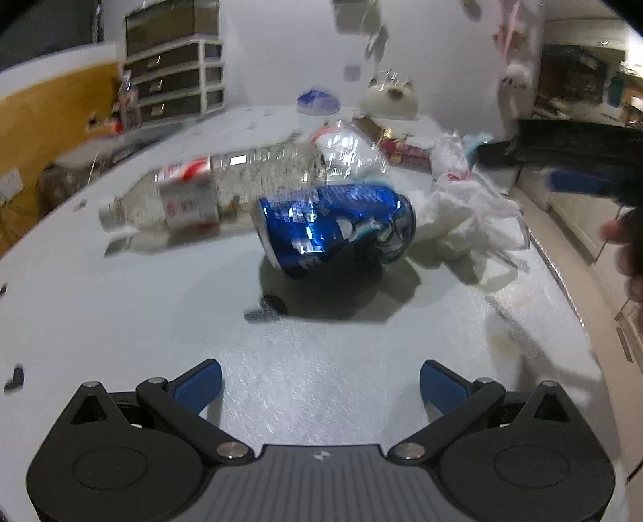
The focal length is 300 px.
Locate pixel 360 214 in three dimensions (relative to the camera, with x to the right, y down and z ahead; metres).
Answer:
(0.025, -0.050, 0.184)

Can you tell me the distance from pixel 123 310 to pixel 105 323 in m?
0.02

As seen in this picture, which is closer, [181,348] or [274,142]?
[181,348]

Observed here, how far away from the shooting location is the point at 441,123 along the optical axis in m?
0.90

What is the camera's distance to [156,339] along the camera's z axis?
0.18 meters

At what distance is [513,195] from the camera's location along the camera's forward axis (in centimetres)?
234.3

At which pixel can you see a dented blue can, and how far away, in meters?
[336,229], 0.180 meters

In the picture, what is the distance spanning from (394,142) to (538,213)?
2523 millimetres

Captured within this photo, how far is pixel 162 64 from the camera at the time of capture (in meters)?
0.67

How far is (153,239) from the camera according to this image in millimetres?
266

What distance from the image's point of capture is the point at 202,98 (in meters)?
0.78

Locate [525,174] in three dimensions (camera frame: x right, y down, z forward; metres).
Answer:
(2.090, -1.227, 2.372)

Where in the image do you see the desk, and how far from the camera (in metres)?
[121,321], 0.185 metres

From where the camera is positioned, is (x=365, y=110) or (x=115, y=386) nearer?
(x=115, y=386)

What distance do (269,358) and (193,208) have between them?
0.544ft

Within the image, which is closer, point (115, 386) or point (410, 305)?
point (115, 386)

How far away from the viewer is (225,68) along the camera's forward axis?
2.815ft

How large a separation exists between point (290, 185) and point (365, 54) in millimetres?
906

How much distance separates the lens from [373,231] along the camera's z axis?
182mm
